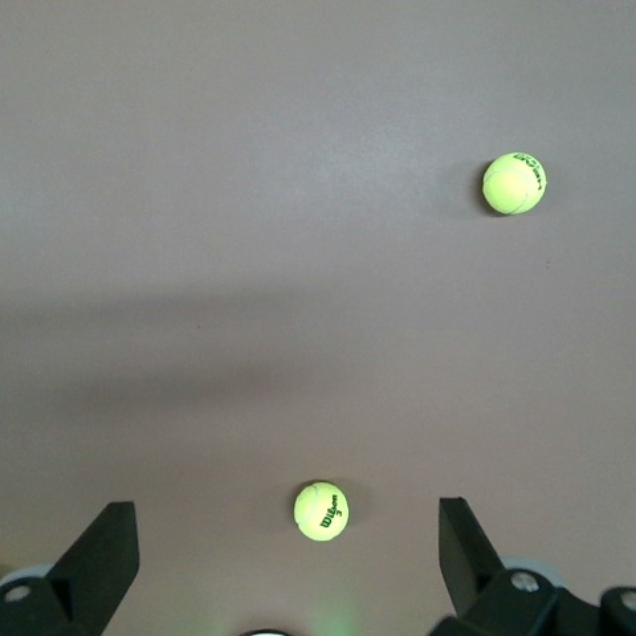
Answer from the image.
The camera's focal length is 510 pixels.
the tennis ball located at (514, 178) width estimate: 2.6 inches
the tennis ball located at (514, 178) camera distance: 21.6 inches
